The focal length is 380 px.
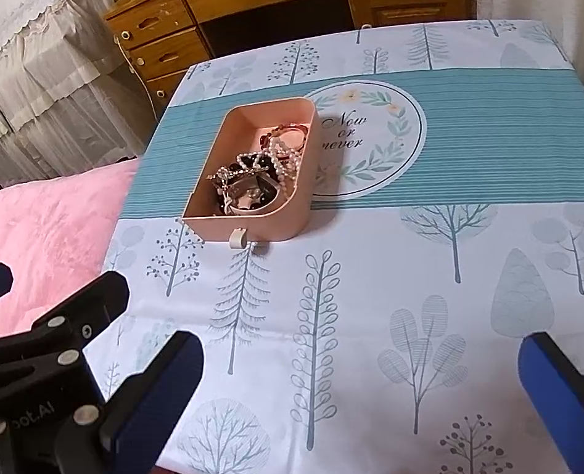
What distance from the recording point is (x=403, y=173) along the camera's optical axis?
1.292ft

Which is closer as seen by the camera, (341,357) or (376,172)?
(341,357)

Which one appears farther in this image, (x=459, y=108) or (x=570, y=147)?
(x=459, y=108)

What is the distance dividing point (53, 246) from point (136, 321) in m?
0.535

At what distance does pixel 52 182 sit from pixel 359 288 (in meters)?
0.983

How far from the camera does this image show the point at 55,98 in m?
1.296

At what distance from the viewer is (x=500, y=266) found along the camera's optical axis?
0.307 metres

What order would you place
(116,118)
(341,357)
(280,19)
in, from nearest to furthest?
(341,357), (280,19), (116,118)

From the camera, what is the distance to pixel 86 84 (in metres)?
1.228

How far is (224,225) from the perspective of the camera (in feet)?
1.302

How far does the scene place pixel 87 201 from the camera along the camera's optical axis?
804 millimetres

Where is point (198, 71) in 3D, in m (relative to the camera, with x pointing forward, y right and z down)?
(0.666, -0.190, -0.314)

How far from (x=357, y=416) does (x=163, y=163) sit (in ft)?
1.468

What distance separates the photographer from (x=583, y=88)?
0.364 meters

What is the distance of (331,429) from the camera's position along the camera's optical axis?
0.293 meters

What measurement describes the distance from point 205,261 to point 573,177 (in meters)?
0.421

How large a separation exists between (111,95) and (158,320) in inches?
48.02

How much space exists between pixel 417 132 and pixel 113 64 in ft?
4.317

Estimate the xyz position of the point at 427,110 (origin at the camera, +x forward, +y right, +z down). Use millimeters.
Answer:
(428, 165, -159)

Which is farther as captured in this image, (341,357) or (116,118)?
(116,118)

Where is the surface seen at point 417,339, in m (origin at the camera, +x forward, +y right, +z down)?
(0.305, 0.106, 0.090)

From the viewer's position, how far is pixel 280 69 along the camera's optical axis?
1.879 feet

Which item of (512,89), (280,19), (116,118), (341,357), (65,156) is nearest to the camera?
(341,357)
